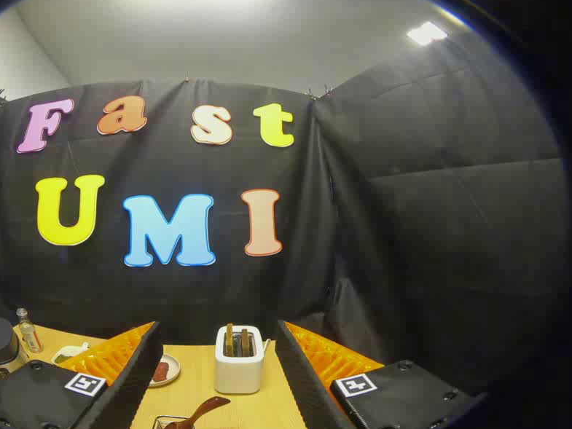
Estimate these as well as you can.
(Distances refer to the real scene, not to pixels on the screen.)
The distance separating point column 124, row 305 and point column 107, row 290 is roughly 0.099 m.
Looking through the camera, point column 124, row 305 is about 0.704 m away.
The vector from point column 345, row 328 to point column 107, row 170 has a length of 1.263 m.
Along the camera's viewing axis, point column 107, row 290 is 0.683 m out.
The distance from the camera to point column 284, row 249 is 1.044 m.
In this photo, of point column 107, row 170 and point column 258, row 183, the one closer to the camera is point column 107, row 170.
From point column 258, row 183 to point column 284, row 249 it is 0.354 m.
